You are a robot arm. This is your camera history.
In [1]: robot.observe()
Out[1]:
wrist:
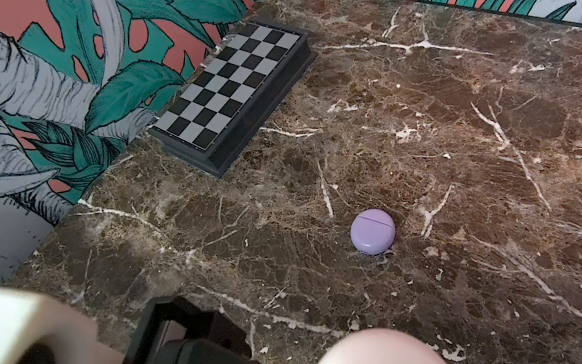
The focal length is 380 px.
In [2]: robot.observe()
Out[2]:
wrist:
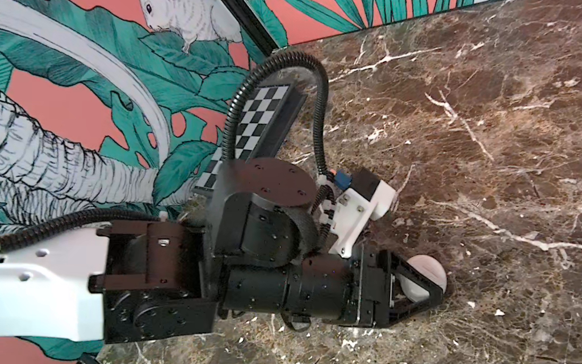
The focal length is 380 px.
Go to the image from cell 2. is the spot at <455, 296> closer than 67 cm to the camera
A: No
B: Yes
B: Yes
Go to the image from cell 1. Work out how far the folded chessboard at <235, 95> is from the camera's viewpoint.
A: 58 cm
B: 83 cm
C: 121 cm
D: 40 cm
A: 58 cm
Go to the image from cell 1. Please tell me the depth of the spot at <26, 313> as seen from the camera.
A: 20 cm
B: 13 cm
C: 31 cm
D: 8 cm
D: 8 cm
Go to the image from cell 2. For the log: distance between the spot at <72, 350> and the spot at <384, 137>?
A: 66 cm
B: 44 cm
A: 66 cm
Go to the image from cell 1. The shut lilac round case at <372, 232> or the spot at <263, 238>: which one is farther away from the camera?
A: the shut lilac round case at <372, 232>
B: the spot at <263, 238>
B: the spot at <263, 238>
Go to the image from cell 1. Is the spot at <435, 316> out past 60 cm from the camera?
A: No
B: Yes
A: No
